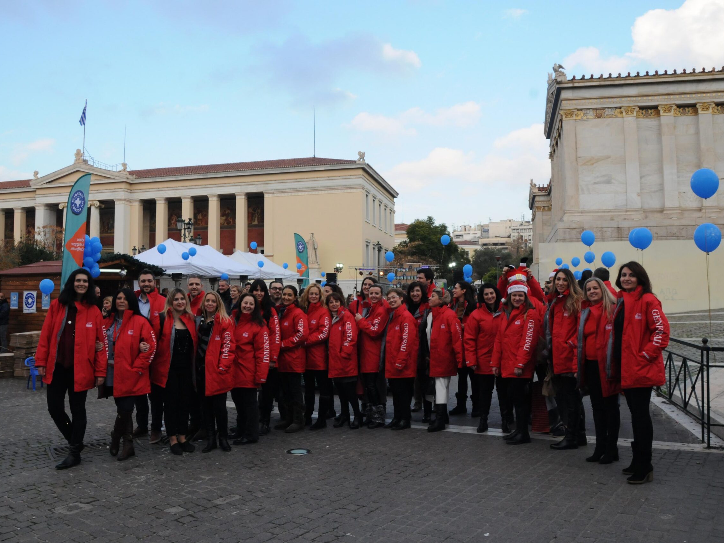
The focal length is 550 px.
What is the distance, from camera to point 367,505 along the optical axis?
4554 millimetres

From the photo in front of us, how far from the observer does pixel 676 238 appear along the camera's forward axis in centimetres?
2703

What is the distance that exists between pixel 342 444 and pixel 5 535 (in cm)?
346

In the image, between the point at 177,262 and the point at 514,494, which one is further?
the point at 177,262

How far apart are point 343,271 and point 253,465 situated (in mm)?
48815

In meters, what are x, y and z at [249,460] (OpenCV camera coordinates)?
(-1.20, 2.01, 5.93)

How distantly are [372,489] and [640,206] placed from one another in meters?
27.7

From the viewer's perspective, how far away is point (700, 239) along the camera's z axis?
13.0 m

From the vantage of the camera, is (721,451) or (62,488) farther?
(721,451)

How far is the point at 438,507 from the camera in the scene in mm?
4485

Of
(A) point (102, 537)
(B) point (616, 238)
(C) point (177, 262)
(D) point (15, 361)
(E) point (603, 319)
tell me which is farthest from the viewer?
(B) point (616, 238)

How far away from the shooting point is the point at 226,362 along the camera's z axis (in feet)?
20.7

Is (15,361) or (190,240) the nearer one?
(15,361)

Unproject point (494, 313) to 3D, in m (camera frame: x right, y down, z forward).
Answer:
(1.72, 0.55, 7.21)

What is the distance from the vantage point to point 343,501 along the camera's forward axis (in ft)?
15.2

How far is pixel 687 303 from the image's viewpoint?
25450mm

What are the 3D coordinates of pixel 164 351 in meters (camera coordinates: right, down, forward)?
(-2.23, 0.90, 6.27)

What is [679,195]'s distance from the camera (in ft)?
92.2

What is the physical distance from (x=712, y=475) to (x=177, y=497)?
192 inches

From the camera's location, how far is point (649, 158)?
93.7 feet

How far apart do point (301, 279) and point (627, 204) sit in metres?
17.0

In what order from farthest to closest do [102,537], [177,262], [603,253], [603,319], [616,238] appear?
1. [616,238]
2. [603,253]
3. [177,262]
4. [603,319]
5. [102,537]

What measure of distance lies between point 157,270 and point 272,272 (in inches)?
334
